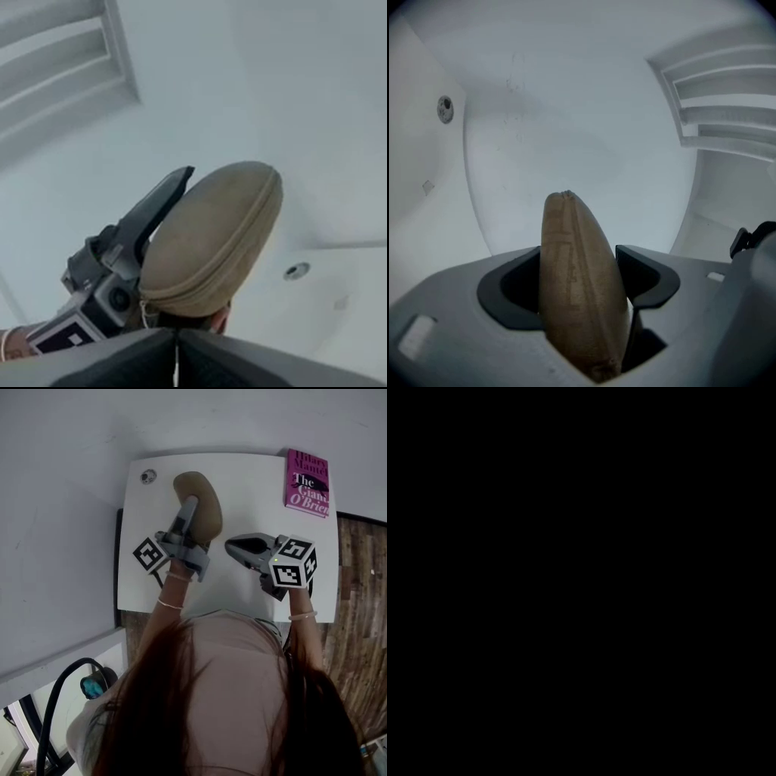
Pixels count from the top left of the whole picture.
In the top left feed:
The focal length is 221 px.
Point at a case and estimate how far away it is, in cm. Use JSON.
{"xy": [214, 231], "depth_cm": 13.1}
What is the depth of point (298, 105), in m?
0.390
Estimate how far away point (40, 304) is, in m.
0.817
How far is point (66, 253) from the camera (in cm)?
86.8
